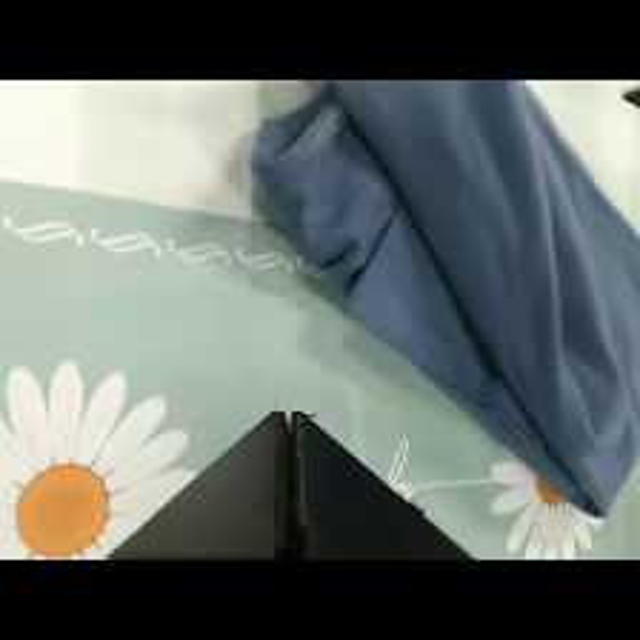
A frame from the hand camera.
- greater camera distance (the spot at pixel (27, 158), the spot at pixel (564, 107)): The spot at pixel (564, 107)
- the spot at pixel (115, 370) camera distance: 29.9 centimetres
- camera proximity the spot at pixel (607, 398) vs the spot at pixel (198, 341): The spot at pixel (198, 341)
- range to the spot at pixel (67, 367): 28.8 centimetres
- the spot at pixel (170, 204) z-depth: 31.4 centimetres
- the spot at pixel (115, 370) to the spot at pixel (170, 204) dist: 7.9 centimetres
